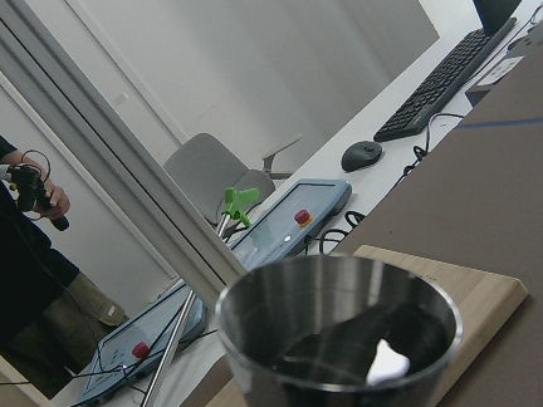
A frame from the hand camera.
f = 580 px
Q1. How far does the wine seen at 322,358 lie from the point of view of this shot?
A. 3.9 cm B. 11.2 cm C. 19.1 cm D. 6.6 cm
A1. C. 19.1 cm

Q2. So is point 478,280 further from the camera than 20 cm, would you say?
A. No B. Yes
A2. B. Yes

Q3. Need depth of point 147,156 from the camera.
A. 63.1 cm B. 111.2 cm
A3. A. 63.1 cm

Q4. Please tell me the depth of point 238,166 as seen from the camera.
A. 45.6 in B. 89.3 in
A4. B. 89.3 in

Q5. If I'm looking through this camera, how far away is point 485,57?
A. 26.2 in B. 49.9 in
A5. B. 49.9 in

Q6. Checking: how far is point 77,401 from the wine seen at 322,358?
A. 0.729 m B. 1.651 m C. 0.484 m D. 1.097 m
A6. D. 1.097 m

